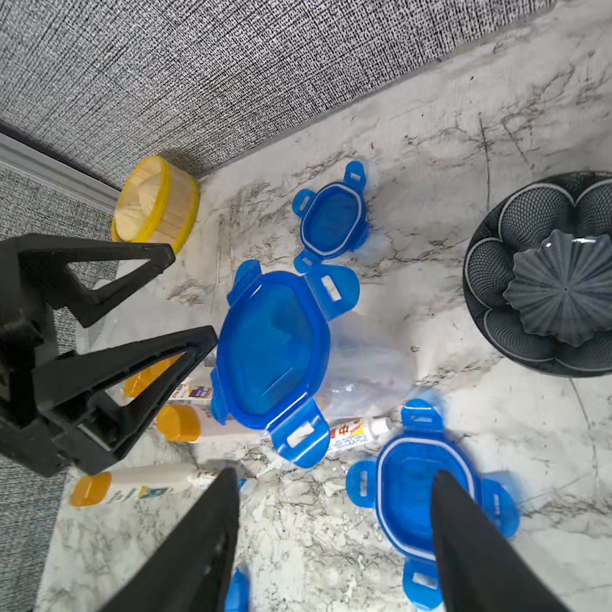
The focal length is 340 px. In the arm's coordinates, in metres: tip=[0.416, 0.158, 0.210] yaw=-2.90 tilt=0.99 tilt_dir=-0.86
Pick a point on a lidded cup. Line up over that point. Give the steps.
Lidded cup: at (277, 345)
Where the gripper would land: (493, 462)
Error right in the image ≈ -0.084 m
Error up in the image ≈ 0.062 m
Image right, in the arm's axes = (cos(yaw), sin(yaw)) = (cos(-2.90), sin(-2.90)) = (-0.971, -0.239)
Image up, in the arm's axes = (-sin(yaw), cos(yaw)) = (0.239, -0.971)
Move = error right × image right + error up × image up = -0.084 × (-0.971, -0.239) + 0.062 × (0.239, -0.971) = (0.096, -0.040) m
New position = tip + move = (0.416, 0.158) + (0.096, -0.040) = (0.512, 0.118) m
Length of the move = √(0.096² + (-0.040)²) = 0.104 m
Lined up before moving (within 0.02 m)? 0.104 ≥ 0.02, so no
